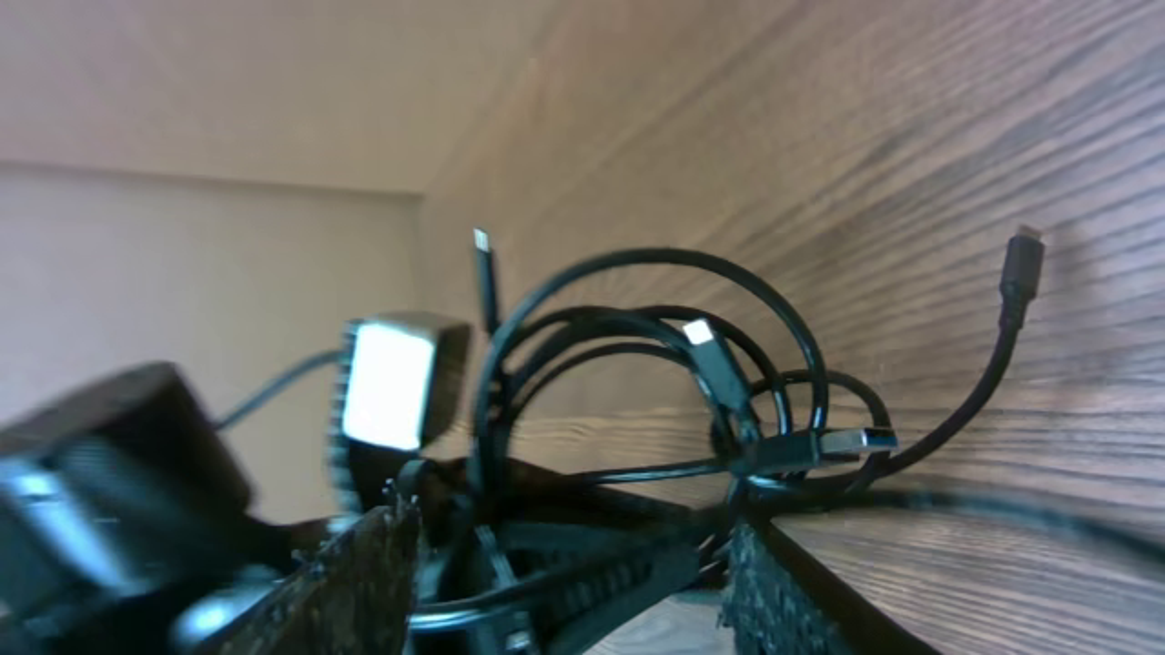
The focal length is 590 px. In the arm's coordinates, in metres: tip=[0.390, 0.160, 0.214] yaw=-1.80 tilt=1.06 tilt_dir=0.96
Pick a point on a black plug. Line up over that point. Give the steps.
Black plug: pixel (1025, 246)
Spot straight below the gripper: (1120, 394)
Error right in the picture ≈ -0.030 m
Error up in the picture ≈ 0.054 m
Picture right, in the arm's axes = (cos(yaw), sin(yaw)) = (cos(-1.80), sin(-1.80)) = (-0.227, -0.974)
Picture up, in the arm's axes = (-sin(yaw), cos(yaw)) = (0.974, -0.227)
Move = error right × picture right + error up × picture up = -0.030 × (-0.227, -0.974) + 0.054 × (0.974, -0.227) = (0.059, 0.017) m
New position = tip + move = (0.390, 0.160) + (0.059, 0.017) = (0.449, 0.177) m
Distance to move = √(0.059² + 0.017²) = 0.061 m
Lined up already (within 0.02 m)? 0.061 ≥ 0.02, so no
